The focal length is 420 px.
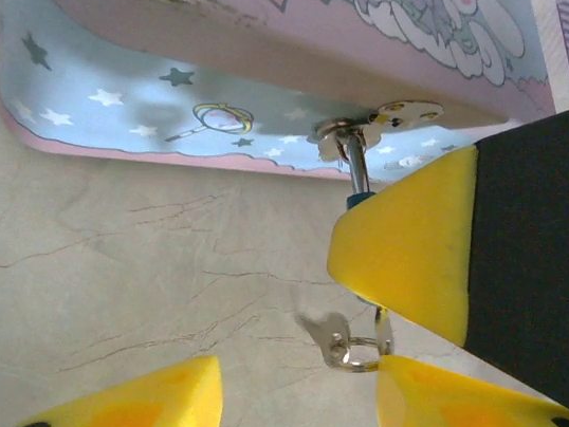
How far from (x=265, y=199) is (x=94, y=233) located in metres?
0.065

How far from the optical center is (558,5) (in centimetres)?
52.8

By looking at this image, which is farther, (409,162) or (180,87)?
(409,162)

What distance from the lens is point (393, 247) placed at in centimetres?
7.8

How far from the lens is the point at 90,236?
123 millimetres

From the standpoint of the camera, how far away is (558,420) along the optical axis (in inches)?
2.43

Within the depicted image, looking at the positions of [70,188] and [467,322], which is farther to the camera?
[70,188]

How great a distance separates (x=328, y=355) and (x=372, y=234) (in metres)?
0.105

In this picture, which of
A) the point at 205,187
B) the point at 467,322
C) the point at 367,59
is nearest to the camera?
the point at 467,322

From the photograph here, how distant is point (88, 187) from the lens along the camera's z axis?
0.411 ft

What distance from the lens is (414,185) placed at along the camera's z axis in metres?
0.076

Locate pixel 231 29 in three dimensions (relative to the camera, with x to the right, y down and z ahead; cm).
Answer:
(-0.9, -3.1, 7.0)

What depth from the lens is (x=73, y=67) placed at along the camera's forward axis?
81mm

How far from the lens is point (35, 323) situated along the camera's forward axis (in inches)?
4.38

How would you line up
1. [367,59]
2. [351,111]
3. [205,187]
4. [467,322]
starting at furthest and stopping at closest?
[205,187], [351,111], [367,59], [467,322]

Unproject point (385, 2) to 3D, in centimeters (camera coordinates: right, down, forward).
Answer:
(2.3, -4.8, 9.4)

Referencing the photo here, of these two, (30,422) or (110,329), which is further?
(110,329)

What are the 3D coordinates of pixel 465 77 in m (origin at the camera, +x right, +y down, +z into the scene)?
(0.050, -0.037, 0.112)

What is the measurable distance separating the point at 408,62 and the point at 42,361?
121 millimetres

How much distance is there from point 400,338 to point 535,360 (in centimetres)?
15.4

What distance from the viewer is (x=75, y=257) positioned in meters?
0.120

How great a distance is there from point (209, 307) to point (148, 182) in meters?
0.047

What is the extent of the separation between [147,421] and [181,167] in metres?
0.093
